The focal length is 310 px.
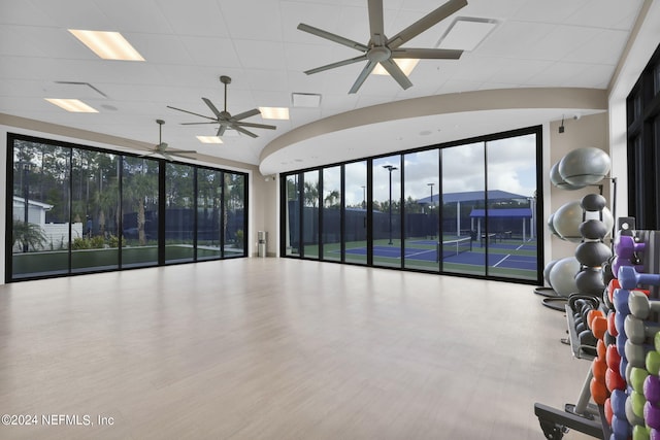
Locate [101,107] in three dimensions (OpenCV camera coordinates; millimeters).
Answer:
(-4438, -2184, 5930)

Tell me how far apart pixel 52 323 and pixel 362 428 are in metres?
4.23

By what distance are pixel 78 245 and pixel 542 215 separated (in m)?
10.5

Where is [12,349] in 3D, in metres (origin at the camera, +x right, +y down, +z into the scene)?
(-3.17, 1.30, 3.05)

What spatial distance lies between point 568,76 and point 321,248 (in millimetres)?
7639

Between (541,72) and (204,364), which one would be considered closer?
(204,364)

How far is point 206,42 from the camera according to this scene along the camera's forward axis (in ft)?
12.7

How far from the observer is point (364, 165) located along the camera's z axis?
912 cm

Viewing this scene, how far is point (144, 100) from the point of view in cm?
560

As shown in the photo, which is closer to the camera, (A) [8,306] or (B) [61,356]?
(B) [61,356]

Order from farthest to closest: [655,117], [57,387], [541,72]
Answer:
1. [541,72]
2. [655,117]
3. [57,387]

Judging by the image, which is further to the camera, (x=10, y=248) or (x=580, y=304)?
(x=10, y=248)

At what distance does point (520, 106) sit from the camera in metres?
5.11

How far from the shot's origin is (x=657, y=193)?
12.6ft

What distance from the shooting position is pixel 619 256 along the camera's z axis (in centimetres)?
154

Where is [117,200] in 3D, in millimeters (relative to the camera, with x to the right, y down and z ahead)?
(-5762, -530, 8258)

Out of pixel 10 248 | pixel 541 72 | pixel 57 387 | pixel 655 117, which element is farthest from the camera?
pixel 10 248

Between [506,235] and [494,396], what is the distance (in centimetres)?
587

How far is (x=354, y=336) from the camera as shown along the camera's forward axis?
3.39m

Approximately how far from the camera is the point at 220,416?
1990mm

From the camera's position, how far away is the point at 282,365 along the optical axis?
107 inches

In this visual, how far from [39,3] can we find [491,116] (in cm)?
636

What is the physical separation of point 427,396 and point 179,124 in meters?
6.38
